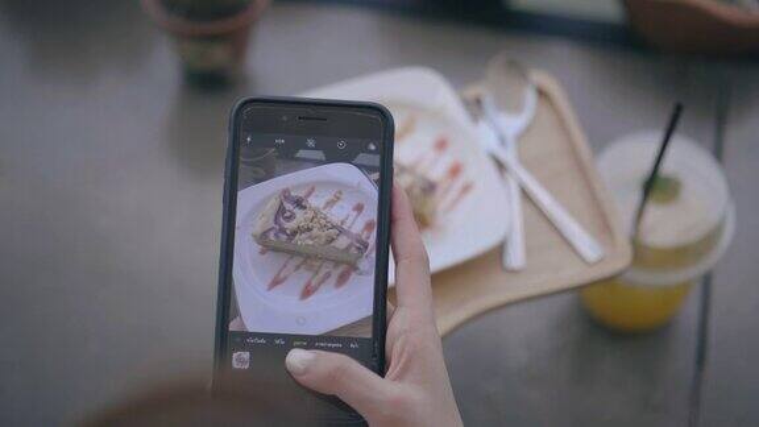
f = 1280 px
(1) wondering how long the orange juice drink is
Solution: 15.8 cm
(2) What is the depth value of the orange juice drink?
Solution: 101.2 cm
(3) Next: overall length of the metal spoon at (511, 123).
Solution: 16.5 cm
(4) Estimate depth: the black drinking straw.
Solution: 92.6 cm
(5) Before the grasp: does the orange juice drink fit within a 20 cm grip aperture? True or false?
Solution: true
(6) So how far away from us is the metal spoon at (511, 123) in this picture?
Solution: 96.8 cm
